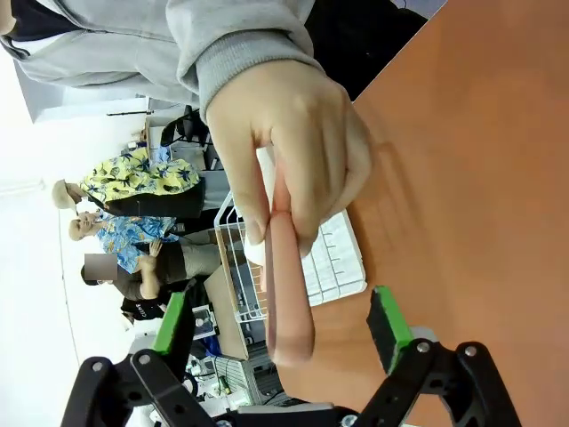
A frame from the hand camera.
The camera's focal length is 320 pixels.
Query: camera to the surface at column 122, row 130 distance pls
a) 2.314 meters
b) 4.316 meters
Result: b)
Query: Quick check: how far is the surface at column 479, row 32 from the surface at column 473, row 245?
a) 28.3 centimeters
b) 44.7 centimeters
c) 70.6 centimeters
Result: a)
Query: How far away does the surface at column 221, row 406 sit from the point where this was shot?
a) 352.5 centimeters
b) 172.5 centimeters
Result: b)
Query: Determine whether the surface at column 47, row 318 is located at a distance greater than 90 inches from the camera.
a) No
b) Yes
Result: b)
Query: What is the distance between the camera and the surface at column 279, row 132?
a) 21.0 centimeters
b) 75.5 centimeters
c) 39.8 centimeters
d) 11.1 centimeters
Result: a)
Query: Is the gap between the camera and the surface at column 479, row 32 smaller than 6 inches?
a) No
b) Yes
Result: a)
